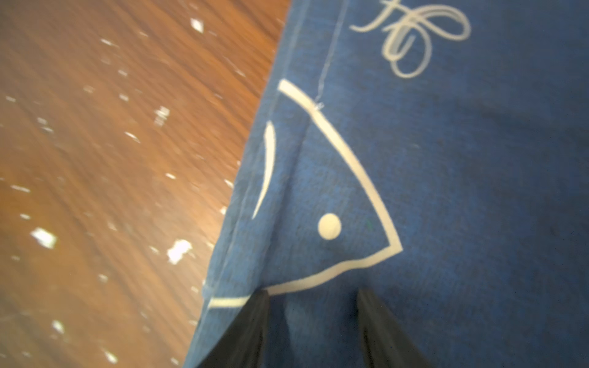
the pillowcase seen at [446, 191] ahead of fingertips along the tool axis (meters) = 0.020
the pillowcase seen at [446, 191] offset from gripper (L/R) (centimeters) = 6.1 right
